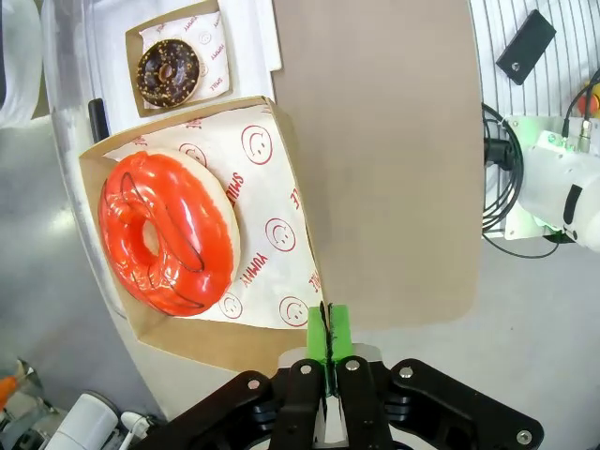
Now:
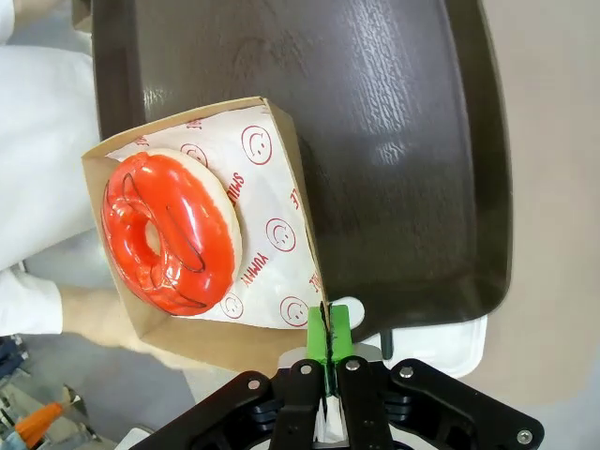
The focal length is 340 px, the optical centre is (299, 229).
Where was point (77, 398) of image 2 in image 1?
[30, 370]
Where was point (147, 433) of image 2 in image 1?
[96, 398]
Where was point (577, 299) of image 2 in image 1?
[421, 182]
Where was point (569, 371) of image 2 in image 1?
[437, 278]
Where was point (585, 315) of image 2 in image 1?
[440, 204]
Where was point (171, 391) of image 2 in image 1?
[109, 350]
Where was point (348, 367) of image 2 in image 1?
on the gripper
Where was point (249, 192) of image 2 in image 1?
moved
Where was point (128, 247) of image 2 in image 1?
moved
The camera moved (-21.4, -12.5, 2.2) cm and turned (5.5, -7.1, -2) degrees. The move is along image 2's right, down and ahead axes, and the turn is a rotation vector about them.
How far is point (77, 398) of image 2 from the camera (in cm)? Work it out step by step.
Same point in image 1: (30, 370)
Lens distortion: too large to triangulate
Depth ~ 257.8 cm
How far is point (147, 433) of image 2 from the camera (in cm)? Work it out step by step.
Same point in image 1: (96, 398)
Lens distortion: too large to triangulate
Depth ~ 231.9 cm
